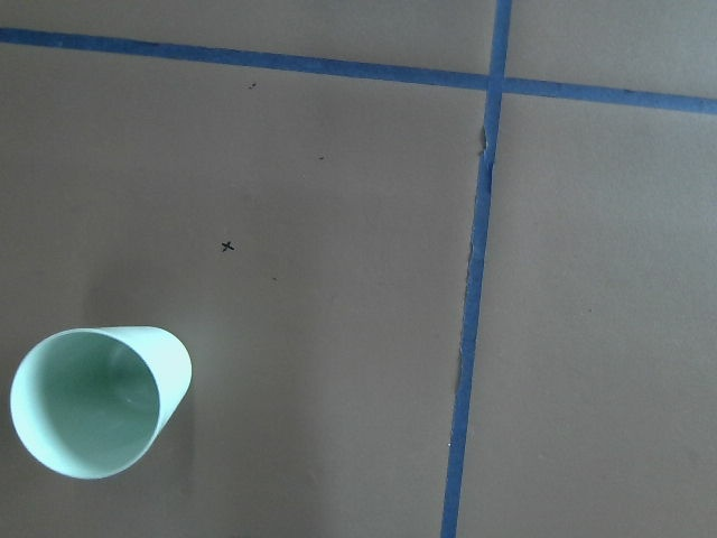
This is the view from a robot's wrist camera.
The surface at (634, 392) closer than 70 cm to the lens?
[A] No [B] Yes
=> [B]
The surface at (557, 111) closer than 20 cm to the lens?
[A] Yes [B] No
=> [B]
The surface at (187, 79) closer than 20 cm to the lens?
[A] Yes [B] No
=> [B]
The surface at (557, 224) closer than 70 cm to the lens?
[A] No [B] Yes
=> [B]
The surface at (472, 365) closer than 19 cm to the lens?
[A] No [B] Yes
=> [A]
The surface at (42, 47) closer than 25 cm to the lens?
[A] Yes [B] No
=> [B]
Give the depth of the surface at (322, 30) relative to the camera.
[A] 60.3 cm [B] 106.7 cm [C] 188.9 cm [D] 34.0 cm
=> [D]
